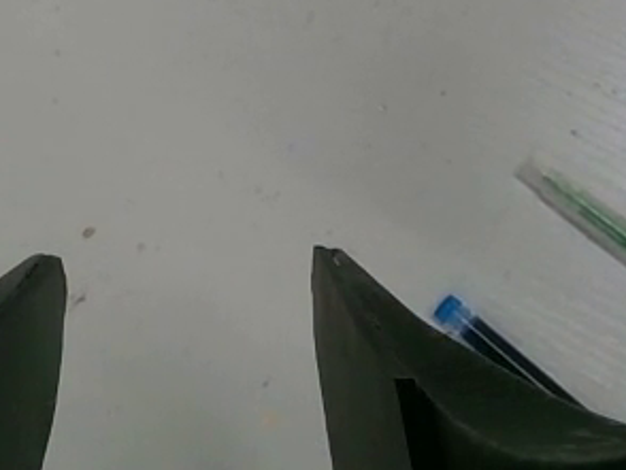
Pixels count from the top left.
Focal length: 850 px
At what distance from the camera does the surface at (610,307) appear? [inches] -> 11.0 inches.
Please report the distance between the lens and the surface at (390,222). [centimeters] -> 29.9 centimeters.
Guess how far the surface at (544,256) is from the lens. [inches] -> 11.2 inches.
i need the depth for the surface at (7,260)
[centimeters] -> 34.0 centimeters.
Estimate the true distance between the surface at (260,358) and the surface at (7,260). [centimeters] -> 11.7 centimeters.
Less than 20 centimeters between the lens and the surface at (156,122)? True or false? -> False.
